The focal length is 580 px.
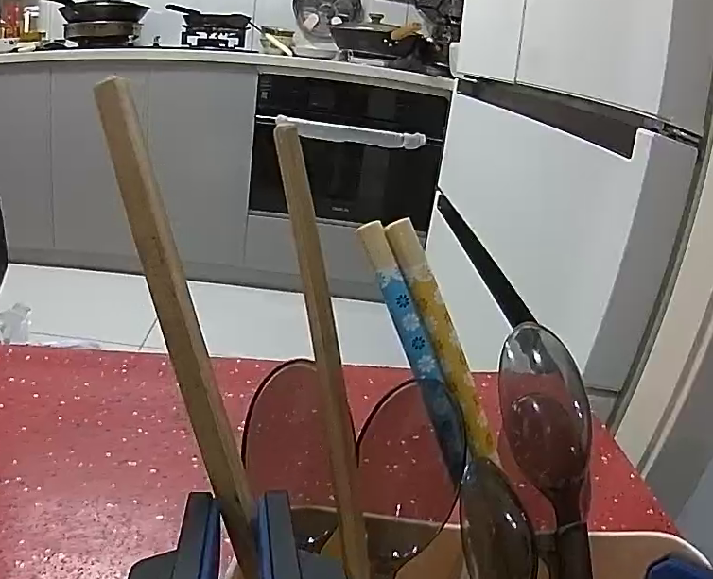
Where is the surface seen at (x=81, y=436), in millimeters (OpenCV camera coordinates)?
(-184, 98, 355)

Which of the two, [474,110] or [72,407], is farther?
[474,110]

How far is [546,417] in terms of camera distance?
165mm

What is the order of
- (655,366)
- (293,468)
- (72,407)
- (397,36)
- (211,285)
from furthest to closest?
(211,285), (397,36), (655,366), (72,407), (293,468)

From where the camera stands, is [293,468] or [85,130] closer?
[293,468]

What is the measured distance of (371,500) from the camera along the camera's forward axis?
152mm

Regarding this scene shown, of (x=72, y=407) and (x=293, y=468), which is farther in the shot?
(x=72, y=407)

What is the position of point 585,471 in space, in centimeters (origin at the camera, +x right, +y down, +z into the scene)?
(7.2, 5.3, 16.4)

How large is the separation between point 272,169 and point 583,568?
1.780m

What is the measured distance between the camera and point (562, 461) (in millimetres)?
162

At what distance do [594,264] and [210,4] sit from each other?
197.3 cm

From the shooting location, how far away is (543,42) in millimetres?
769

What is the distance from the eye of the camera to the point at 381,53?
182.2 centimetres

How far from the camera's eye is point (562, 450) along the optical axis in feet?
0.534

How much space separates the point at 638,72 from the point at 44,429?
2.014ft

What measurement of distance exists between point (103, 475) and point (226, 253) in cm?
165.0

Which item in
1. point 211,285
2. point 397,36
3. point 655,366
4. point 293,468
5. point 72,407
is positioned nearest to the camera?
point 293,468

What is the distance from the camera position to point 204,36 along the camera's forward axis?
1.873 meters

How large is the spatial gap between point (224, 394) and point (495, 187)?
67.7cm

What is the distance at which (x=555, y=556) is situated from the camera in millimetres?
155

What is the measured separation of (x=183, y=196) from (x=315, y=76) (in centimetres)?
58.1

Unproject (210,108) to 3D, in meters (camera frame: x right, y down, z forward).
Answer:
(-0.439, -0.581, 1.745)

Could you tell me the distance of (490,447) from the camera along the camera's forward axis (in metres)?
0.161
